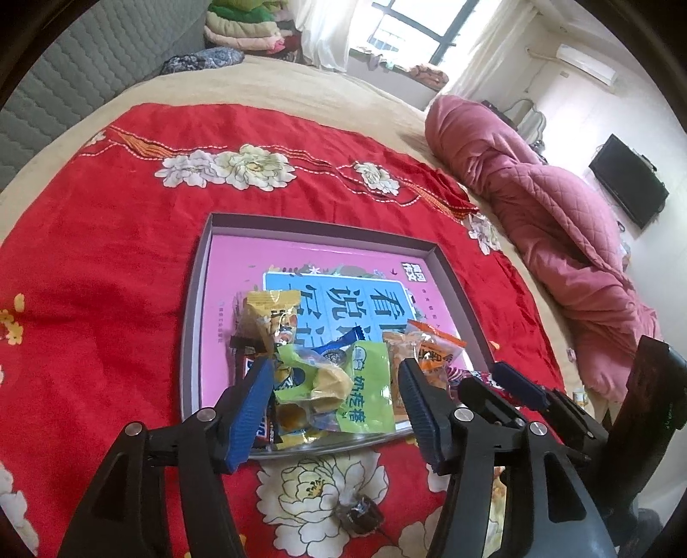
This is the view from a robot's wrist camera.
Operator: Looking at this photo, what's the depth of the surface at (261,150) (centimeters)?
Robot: 37.6 cm or so.
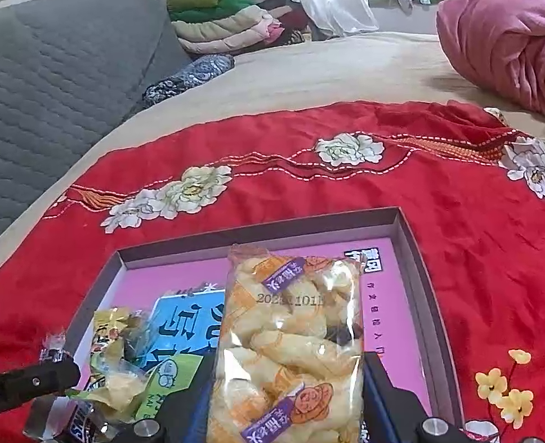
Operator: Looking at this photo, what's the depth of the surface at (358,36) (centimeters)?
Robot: 146.2 cm or so.
